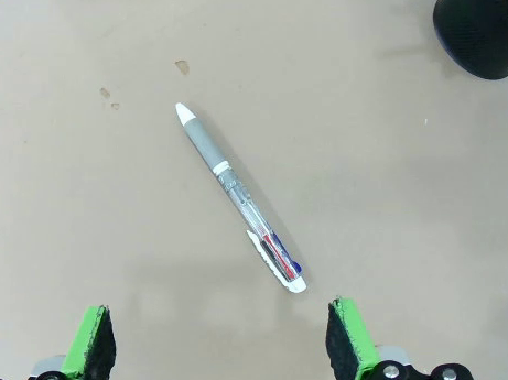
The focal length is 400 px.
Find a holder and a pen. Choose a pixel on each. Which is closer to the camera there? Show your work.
Holder: pixel (496, 9), depth ~ 16.5 cm
Pen: pixel (240, 197), depth ~ 24.0 cm
Comparison: 16.5 < 24.0
Closer: holder
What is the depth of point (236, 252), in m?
0.243
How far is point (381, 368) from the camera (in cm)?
9.9
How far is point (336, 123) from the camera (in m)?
0.243
